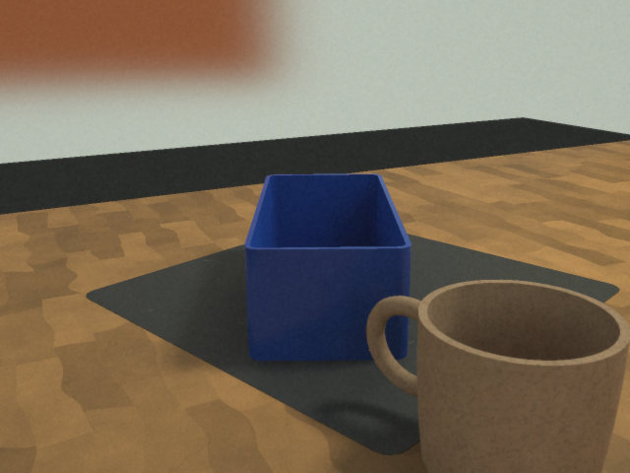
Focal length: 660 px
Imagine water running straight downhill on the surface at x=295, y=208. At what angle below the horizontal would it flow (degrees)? around 90 deg
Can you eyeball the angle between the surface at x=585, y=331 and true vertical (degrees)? around 1 deg
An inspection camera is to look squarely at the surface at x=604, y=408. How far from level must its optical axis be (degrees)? around 2 deg
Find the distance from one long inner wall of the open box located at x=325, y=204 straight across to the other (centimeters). around 9.3 cm
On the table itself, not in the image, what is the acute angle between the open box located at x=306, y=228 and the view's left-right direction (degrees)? around 90 deg
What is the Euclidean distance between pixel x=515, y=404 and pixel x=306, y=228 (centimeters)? around 35.4 cm
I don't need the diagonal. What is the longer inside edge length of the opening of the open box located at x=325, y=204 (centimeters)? around 19.9 cm
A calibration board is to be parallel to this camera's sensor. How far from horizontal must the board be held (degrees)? around 72 deg
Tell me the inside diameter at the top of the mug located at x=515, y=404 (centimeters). around 8.2 cm
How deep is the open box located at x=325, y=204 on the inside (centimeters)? around 6.9 cm
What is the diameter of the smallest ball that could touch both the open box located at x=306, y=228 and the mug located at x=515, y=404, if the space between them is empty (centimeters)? around 3.9 cm
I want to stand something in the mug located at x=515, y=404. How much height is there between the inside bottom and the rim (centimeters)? around 6.8 cm
